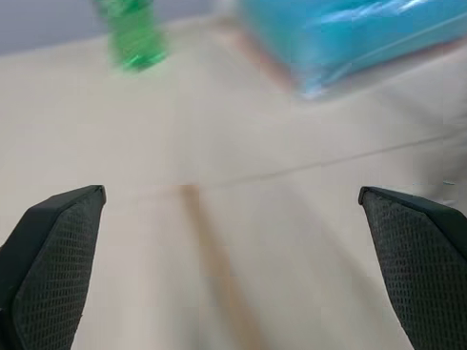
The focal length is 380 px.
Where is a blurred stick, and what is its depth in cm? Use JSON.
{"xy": [219, 276], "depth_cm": 20.8}
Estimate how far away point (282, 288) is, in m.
0.195
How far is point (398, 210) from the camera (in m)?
0.084
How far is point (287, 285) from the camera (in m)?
0.196
